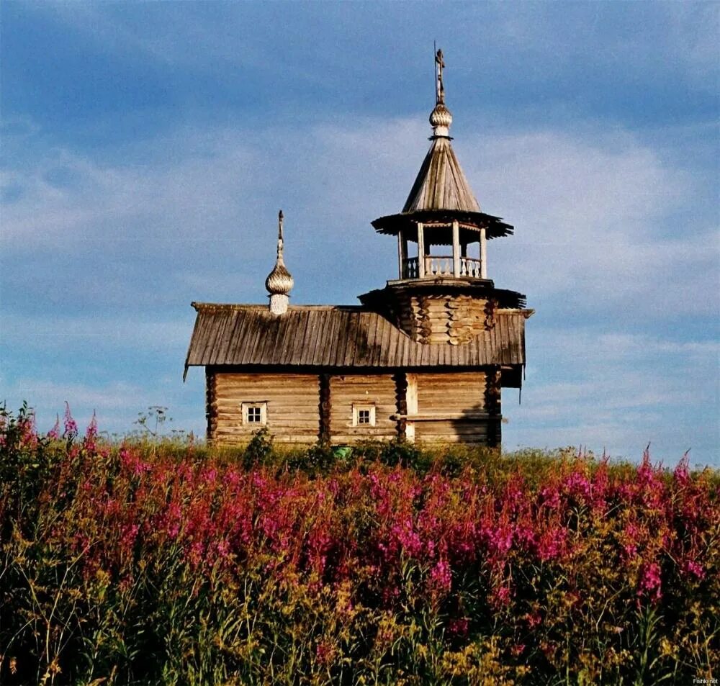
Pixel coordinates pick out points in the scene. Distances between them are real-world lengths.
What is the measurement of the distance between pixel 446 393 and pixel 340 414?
11.3ft

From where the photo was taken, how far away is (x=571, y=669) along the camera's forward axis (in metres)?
6.51

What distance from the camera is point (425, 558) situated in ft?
24.0

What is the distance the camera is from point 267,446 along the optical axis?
1995 cm

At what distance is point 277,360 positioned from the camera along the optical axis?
92.3 ft

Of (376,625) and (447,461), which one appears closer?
(376,625)

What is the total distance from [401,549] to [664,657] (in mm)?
2174

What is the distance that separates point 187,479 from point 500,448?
1758cm

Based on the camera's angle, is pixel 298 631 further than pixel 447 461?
No

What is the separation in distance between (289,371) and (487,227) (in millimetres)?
8280

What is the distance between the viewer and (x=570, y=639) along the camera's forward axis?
6578 millimetres

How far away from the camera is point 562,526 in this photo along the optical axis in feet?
26.5

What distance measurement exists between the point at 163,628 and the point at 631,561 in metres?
3.68

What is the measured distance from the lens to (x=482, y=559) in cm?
747

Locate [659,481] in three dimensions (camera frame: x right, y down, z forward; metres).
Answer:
(3.15, 1.46, 9.26)

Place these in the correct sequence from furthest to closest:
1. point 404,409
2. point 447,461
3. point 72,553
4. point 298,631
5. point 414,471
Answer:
1. point 404,409
2. point 447,461
3. point 414,471
4. point 72,553
5. point 298,631

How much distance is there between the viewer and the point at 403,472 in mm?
12227

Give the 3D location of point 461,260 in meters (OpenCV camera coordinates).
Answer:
(3.41, -2.77, 29.44)

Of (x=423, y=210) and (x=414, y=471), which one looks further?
(x=423, y=210)

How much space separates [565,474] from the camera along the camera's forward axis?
9727 millimetres

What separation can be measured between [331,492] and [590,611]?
164 inches

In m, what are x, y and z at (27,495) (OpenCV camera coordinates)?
(-3.49, 1.60, 9.25)

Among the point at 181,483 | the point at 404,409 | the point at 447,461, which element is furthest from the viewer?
the point at 404,409
